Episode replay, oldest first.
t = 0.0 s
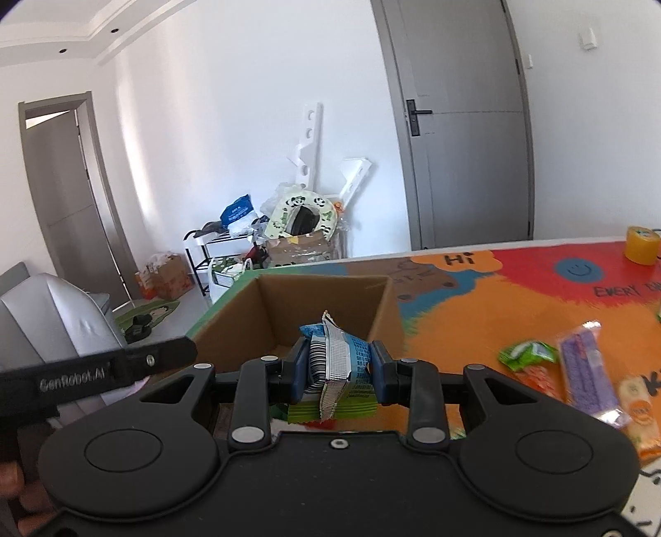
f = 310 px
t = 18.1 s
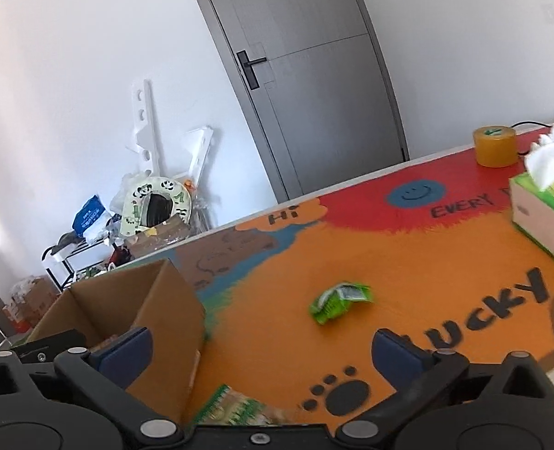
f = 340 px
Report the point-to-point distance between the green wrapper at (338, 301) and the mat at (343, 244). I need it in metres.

0.138

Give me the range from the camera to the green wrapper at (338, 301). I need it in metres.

0.313

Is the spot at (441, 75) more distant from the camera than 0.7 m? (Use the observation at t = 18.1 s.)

Yes

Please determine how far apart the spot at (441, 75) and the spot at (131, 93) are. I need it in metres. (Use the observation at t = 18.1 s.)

1.615

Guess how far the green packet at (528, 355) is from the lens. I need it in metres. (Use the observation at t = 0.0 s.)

0.255

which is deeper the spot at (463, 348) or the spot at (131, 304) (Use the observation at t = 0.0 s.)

spot at (131, 304)

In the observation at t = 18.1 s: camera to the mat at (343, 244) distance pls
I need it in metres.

0.440

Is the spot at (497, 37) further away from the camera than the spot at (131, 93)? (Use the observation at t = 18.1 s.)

No

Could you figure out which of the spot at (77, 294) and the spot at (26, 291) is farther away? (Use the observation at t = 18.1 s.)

spot at (26, 291)

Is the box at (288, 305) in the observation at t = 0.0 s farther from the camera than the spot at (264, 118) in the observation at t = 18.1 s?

No

